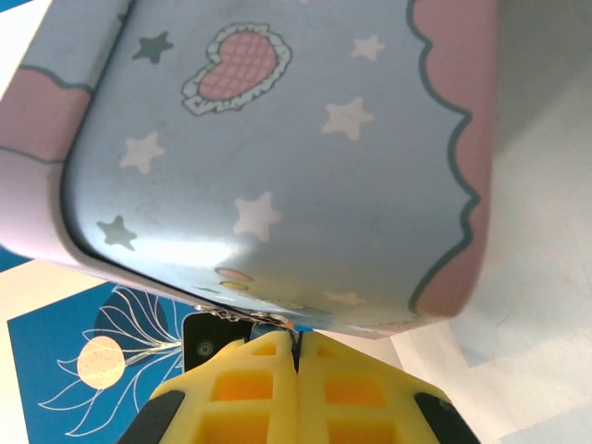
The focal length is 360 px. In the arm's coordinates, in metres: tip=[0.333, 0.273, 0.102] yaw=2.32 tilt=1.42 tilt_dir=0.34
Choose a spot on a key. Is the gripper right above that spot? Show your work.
Key: at (296, 340)
Where the gripper would land: right of the picture
Gap right in the picture ≈ -0.005 m
Gap up in the picture ≈ 0.008 m
Picture right, in the arm's axes = (cos(yaw), sin(yaw)) = (cos(2.32), sin(2.32)) = (-0.681, 0.732)
Picture up, in the arm's axes = (-sin(yaw), cos(yaw)) = (-0.732, -0.681)
Move = gap right · picture right + gap up · picture up = -0.005 · (-0.681, 0.732) + 0.008 · (-0.732, -0.681) = (-0.002, -0.009) m
Target = tip + move = (0.333, 0.273) + (-0.002, -0.009) = (0.331, 0.264) m
Distance to move = √((-0.002)² + (-0.009)²) = 0.009 m
Lined up (within 0.02 m)? 0.009 < 0.02, so yes
